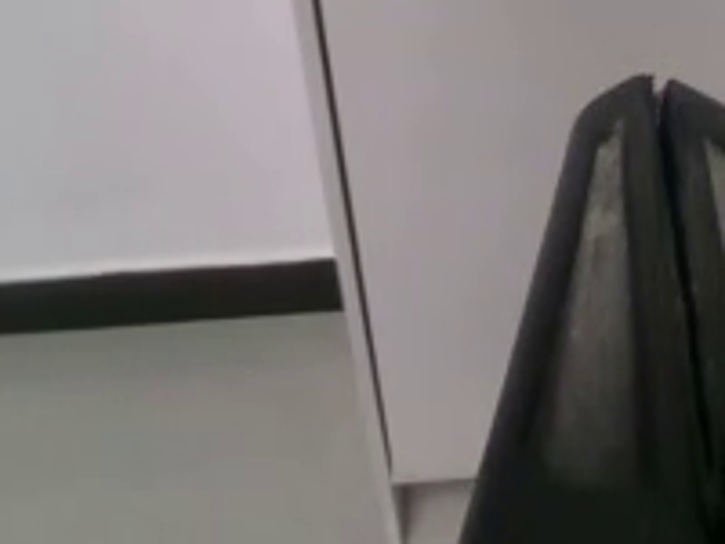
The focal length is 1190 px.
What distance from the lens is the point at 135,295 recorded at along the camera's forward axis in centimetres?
116.0

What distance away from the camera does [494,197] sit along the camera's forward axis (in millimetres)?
648

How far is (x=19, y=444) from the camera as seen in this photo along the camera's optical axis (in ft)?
3.72

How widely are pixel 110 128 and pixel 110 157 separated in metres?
0.03

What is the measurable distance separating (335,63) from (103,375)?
0.67m

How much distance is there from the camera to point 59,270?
114.4cm

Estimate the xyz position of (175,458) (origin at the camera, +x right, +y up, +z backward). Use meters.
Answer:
(-0.158, -0.162, -1.109)

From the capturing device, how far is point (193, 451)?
43.68 inches

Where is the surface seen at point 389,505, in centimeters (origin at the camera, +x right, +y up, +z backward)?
(2.4, -17.3, -91.5)

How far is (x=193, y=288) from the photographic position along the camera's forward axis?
1153 millimetres

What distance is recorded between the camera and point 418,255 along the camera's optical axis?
0.68 meters

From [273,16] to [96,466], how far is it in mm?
444

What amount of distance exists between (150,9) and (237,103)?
0.362 feet

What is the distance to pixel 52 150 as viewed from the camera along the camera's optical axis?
3.374ft

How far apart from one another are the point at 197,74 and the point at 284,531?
0.39 m

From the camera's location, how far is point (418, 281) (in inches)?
27.61

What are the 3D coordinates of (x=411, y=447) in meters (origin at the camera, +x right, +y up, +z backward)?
(0.037, -0.121, -0.847)
